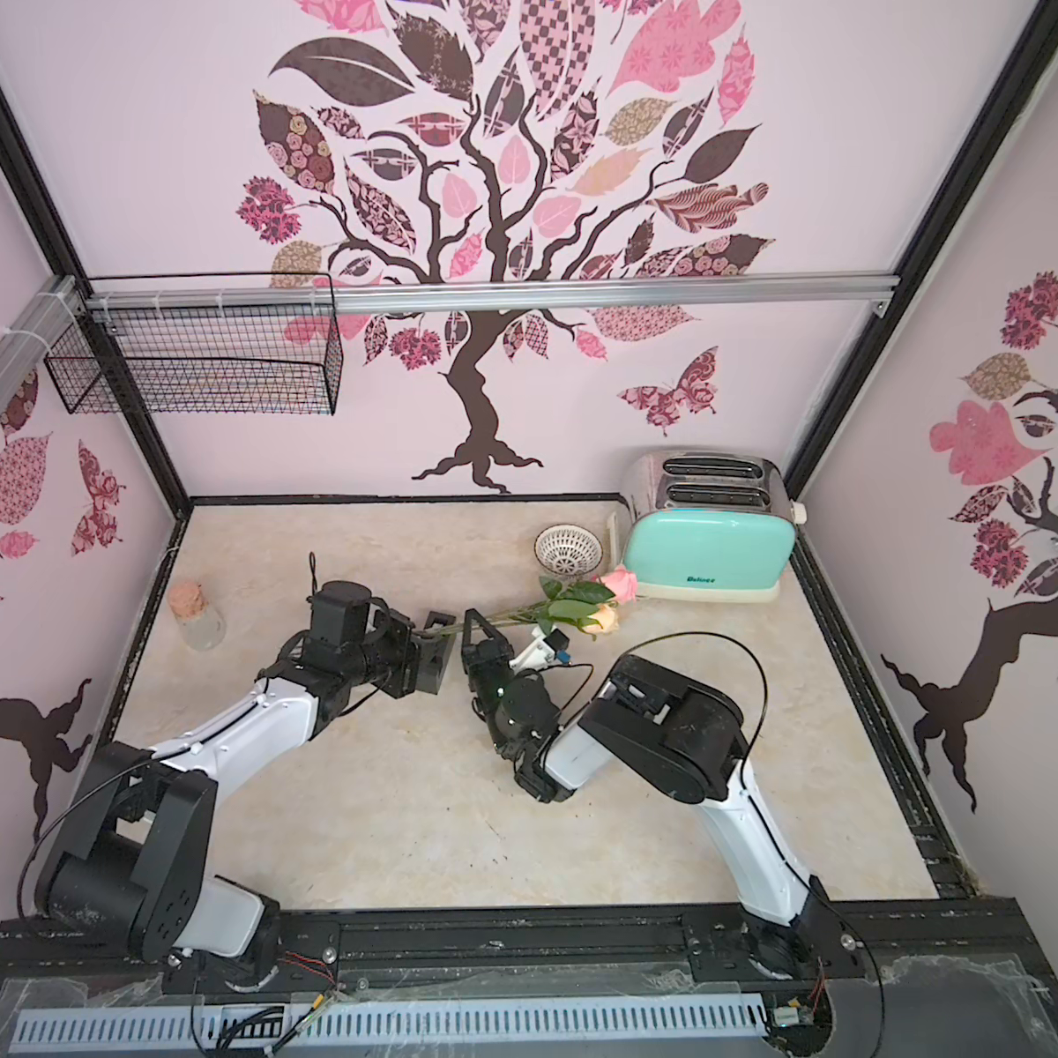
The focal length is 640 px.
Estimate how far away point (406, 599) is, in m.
1.090
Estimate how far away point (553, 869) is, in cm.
81.7
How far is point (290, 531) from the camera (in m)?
1.200
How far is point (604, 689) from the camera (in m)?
0.642
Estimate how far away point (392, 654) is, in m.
0.779
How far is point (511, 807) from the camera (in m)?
0.868
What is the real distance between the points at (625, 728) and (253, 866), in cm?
53.9
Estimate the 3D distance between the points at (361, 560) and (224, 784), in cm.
67.1
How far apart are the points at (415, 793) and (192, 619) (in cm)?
42.8
